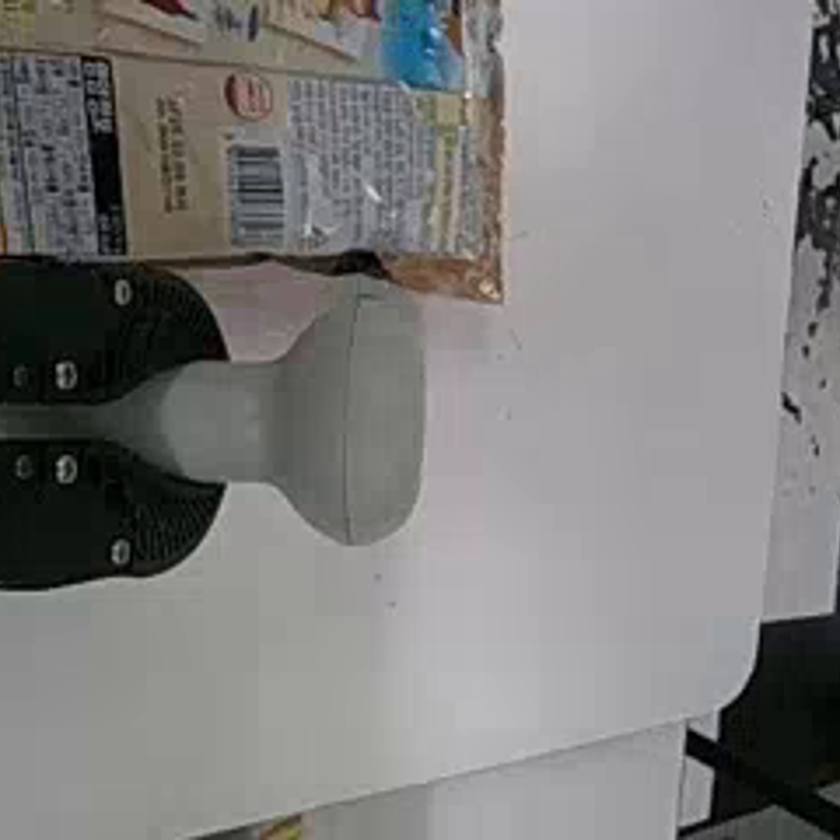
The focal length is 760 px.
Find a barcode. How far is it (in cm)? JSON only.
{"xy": [257, 187], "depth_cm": 25.5}
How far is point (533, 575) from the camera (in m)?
0.39
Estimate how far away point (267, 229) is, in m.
0.26
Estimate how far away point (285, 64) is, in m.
0.25
